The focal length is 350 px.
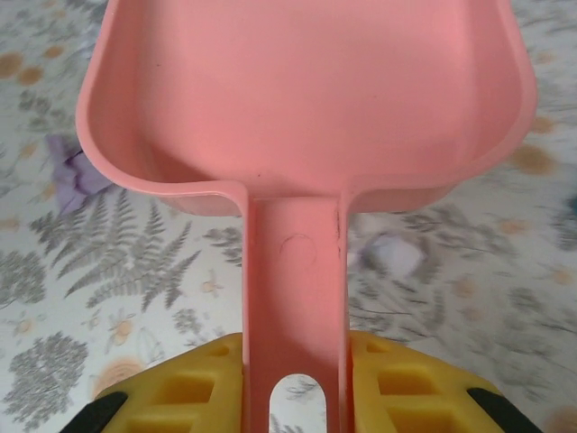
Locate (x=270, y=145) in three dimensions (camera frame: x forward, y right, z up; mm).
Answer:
(128, -7, 26)

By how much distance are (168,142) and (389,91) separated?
8.3 cm

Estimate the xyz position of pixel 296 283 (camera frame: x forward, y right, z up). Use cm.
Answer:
(8.7, 0.1, -1.7)

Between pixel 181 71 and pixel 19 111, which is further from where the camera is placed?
pixel 19 111

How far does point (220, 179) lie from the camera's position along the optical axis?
0.414 feet

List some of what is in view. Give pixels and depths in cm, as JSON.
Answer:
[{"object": "pink dustpan", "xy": [302, 100], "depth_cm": 13.0}]

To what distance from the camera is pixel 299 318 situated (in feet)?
0.279

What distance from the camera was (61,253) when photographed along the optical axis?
29.1 centimetres

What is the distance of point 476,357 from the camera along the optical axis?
23.2 centimetres

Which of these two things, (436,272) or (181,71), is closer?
(181,71)

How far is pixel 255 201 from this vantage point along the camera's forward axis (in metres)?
0.094

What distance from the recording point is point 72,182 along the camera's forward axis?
0.319 metres

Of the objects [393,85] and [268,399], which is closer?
[268,399]

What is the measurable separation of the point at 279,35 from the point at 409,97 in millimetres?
56

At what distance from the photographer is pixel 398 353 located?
7.9cm

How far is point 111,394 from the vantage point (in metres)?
0.066

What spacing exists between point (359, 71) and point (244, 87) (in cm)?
4.3

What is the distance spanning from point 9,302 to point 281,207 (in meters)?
0.296
